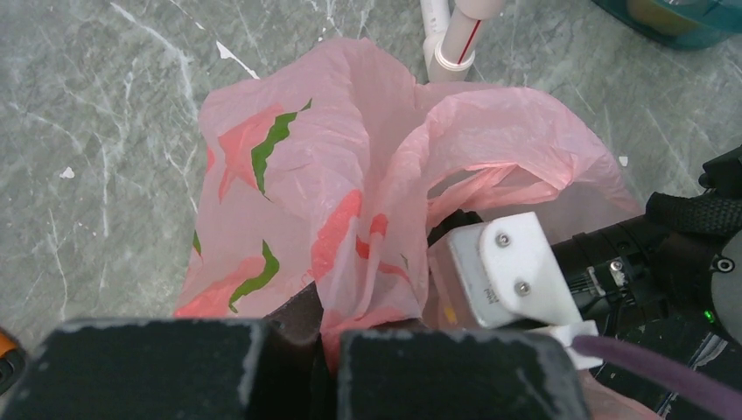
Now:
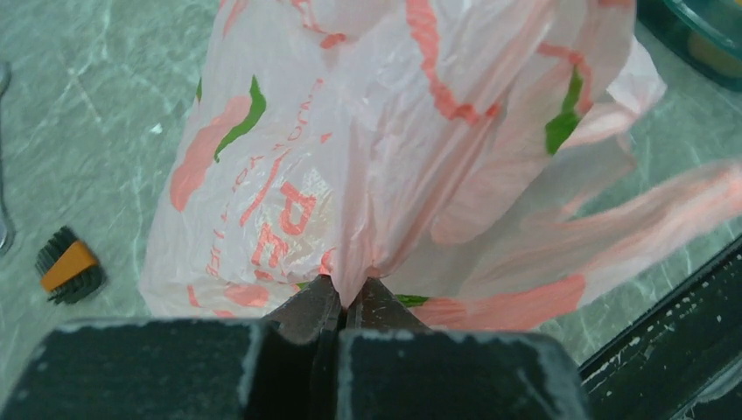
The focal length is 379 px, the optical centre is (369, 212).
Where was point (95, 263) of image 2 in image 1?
[15, 347]
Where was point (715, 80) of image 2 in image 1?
[657, 39]
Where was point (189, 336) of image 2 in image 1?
on the gripper
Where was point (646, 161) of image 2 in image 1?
[607, 130]
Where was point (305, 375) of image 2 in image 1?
on the gripper
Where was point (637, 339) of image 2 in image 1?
hidden
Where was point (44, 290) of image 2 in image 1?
out of view
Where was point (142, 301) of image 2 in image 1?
hidden
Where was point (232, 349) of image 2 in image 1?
on the gripper
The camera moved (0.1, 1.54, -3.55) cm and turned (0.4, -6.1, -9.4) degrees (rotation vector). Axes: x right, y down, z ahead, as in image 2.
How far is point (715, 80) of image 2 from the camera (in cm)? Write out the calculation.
Match in image 1: (657, 39)
Lens distortion: small
Corrected for the turn = (657, 39) rotated by (-0.4, 6.1, 9.4) degrees = (753, 83)
Disparity in x = 753 − 715 = 38 px
Pixels from centre = 753 − 369 = 384 px
Depth = (focal length × move right − pixels from centre × move ahead) / disparity = (379 × 0.1 − 384 × (-3.55)) / 38 = (37.9 − (-1363.2)) / 38 = 1401.1 / 38 = 36.9 cm
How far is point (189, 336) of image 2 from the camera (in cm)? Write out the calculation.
Match in image 1: it moves with the camera, so can't triangulate
Estimated depth ≈ 3.3 cm
